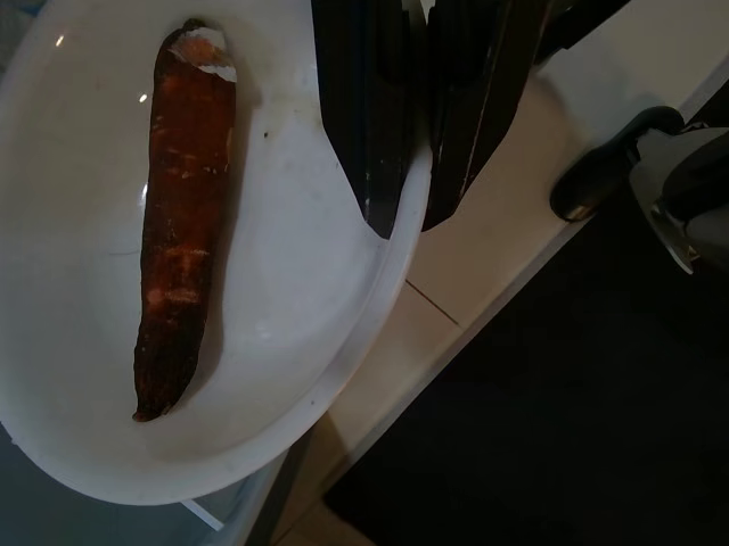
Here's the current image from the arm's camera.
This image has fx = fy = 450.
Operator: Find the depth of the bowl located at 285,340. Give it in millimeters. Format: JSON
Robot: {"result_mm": 132}
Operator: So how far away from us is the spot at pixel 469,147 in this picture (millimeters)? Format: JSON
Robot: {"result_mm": 75}
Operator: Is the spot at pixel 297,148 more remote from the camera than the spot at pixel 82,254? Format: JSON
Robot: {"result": false}
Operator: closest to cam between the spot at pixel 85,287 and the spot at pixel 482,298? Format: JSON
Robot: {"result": "spot at pixel 85,287"}
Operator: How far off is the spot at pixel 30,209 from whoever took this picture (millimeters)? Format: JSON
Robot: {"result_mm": 153}
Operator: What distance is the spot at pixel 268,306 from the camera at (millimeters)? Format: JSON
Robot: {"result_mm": 138}
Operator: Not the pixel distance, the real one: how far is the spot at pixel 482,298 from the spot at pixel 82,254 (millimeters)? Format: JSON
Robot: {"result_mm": 610}
